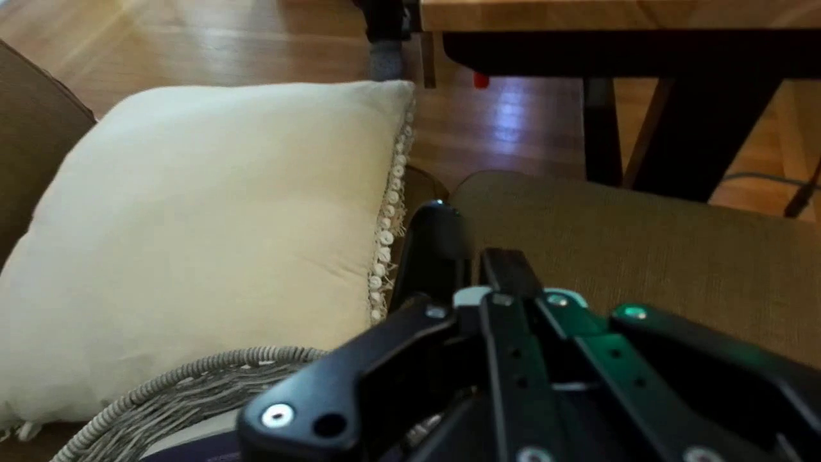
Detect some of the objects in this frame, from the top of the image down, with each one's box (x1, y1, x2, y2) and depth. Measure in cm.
1. brown upholstered chair: [0, 43, 821, 462], 51.0 cm
2. cream pillow: [0, 81, 413, 429], 45.5 cm

